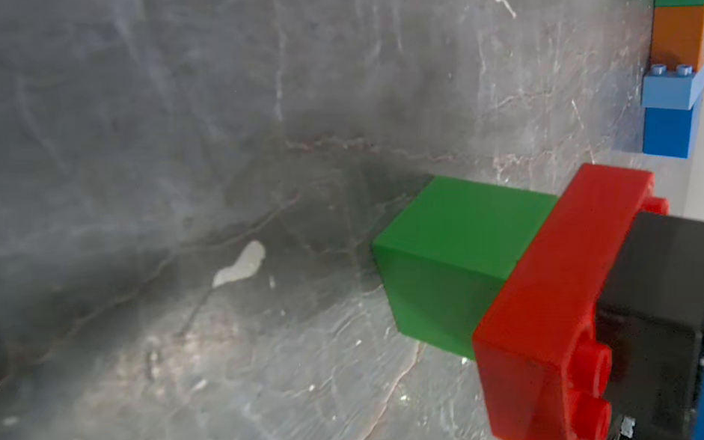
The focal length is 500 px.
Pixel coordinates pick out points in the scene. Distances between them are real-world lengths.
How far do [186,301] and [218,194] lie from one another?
0.018 metres

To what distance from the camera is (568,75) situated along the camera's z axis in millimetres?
207

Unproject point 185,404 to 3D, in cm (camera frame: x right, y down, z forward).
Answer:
(-2.8, 3.1, 9.8)

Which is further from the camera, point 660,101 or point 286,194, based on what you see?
point 660,101

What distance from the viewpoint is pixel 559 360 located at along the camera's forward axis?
0.083 meters

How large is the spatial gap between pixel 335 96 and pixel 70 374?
0.215 feet

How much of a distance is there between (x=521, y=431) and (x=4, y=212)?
0.090 meters

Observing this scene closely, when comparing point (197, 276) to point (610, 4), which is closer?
point (197, 276)

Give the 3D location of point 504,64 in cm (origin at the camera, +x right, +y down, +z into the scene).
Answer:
(5.2, -4.9, 16.3)

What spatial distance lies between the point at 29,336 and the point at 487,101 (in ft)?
0.422

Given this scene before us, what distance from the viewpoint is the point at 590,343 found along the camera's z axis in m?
0.087

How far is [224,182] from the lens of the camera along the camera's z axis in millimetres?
96

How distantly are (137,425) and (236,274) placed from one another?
0.091 feet

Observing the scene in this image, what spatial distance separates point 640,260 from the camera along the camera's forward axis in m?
0.093

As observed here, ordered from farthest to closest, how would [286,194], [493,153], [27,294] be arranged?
[493,153]
[286,194]
[27,294]

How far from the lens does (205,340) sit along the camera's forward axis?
0.322 feet

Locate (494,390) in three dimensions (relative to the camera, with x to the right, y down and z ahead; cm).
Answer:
(2.9, 3.2, 9.6)

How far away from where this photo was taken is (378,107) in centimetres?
12.2

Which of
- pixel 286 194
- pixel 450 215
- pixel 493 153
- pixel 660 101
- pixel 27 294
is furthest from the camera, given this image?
pixel 660 101

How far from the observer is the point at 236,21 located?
0.093 metres

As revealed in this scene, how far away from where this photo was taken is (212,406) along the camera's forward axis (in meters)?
0.102

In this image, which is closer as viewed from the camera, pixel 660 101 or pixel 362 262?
pixel 362 262
